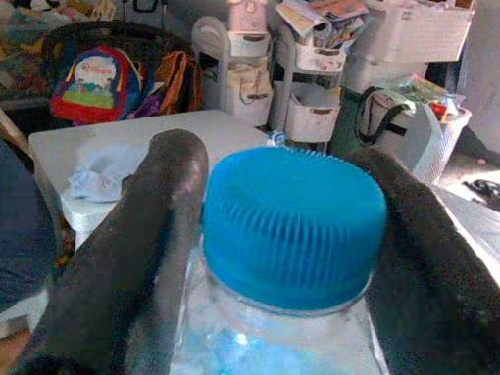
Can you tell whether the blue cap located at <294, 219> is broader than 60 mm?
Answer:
No.
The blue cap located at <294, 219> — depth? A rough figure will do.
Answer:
About 6 cm.
